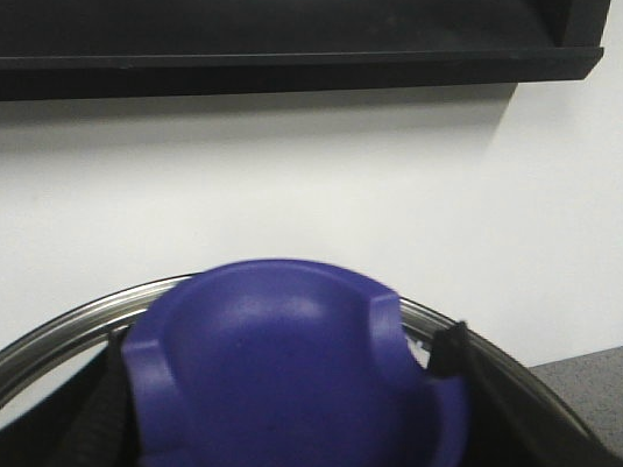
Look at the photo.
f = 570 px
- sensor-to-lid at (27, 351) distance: 0.161 m
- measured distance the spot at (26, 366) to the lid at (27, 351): 0.004 m
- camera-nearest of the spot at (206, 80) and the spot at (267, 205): the spot at (206, 80)
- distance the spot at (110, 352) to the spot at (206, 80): 0.235 m
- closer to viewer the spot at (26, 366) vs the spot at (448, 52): the spot at (26, 366)
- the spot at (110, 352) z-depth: 0.096 m
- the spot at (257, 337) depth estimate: 0.116 m
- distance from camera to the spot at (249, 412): 0.107 m
